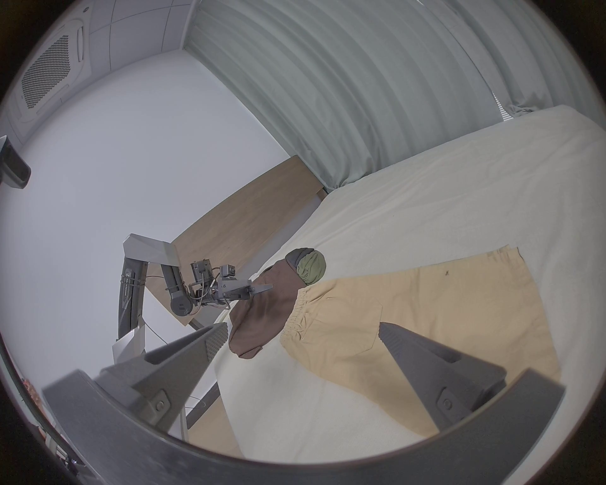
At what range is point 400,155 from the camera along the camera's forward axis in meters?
0.930

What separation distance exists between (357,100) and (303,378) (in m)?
1.390

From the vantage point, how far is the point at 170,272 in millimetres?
364

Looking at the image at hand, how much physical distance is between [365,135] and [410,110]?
35.6cm

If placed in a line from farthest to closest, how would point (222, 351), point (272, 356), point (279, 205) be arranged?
point (279, 205) > point (222, 351) > point (272, 356)

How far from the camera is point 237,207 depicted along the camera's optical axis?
1.037 meters

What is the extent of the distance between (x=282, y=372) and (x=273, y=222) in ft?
3.173

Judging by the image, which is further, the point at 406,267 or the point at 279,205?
the point at 279,205

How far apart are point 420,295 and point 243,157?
138.0 cm

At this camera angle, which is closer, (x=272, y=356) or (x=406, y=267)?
(x=406, y=267)

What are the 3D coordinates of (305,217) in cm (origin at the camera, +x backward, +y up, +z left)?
(-132.8, 21.1, -3.3)

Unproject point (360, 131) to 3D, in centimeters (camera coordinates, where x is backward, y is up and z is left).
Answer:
(-96.4, 77.2, -40.7)

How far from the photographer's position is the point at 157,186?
2.669 ft

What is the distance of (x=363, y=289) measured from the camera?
0.334 meters

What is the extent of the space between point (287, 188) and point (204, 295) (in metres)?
1.067

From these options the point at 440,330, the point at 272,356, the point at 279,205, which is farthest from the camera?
the point at 279,205

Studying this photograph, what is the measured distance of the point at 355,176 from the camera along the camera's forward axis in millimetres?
1225

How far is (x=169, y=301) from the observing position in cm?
72.4

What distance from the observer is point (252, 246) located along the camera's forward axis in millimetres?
1039

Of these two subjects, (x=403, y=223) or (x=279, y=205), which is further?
(x=279, y=205)

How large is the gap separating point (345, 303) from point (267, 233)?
868 millimetres

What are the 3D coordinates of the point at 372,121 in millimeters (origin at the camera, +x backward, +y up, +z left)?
(-886, 813, -475)

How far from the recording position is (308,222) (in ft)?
3.689
